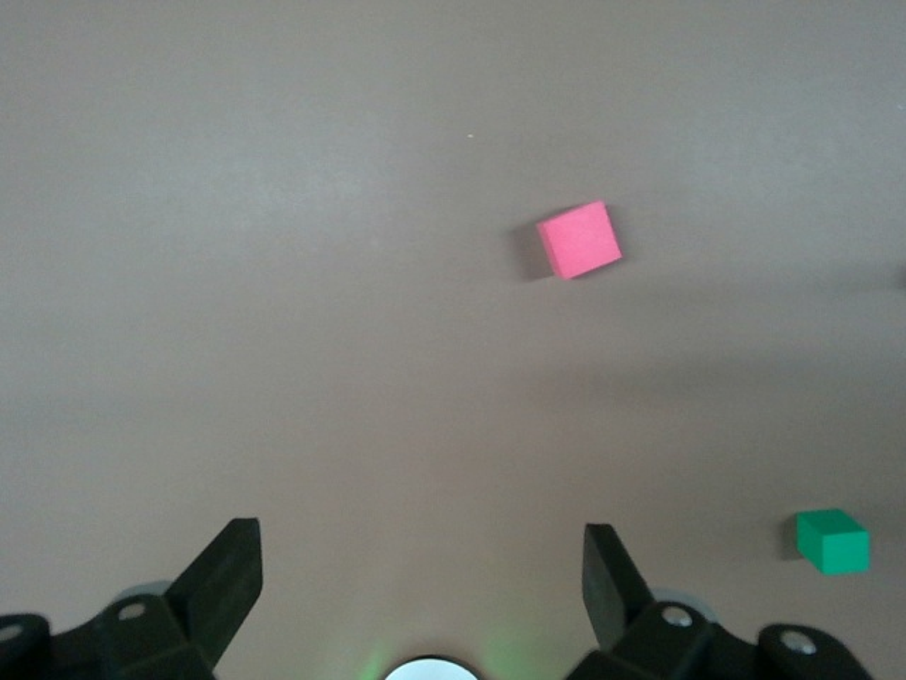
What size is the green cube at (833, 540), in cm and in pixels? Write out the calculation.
True size ≈ 7.3 cm
Endpoints: (833, 509), (833, 574)
Size in the image = 574 - 509 = 65 px
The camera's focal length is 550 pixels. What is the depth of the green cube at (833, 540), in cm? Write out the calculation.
Depth = focal length × true size / size in the image = 550 × 7.3 / 65 = 61.8 cm
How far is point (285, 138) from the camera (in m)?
0.579
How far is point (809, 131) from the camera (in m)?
0.558
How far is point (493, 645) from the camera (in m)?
0.700
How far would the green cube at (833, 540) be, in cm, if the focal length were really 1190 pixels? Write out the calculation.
Depth = focal length × true size / size in the image = 1190 × 7.3 / 65 = 133.6 cm
